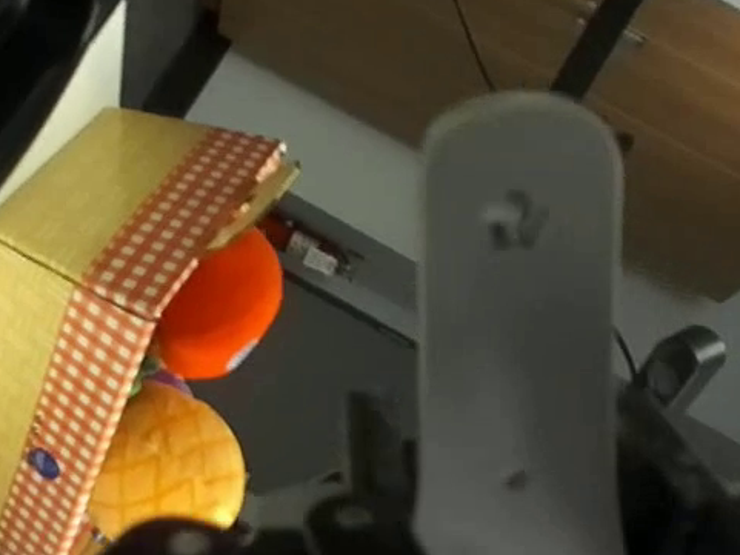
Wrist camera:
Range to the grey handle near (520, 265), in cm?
14.6 cm.
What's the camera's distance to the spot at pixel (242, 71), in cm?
The camera is 369.0 cm from the spot at pixel (242, 71).
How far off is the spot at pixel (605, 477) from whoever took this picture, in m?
Roughly 0.151 m from the viewpoint.
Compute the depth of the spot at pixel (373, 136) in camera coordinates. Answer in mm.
Around 3680 mm.
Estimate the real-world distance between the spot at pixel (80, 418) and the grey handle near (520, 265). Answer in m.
Estimated: 0.430 m.
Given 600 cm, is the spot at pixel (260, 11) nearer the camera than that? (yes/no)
yes
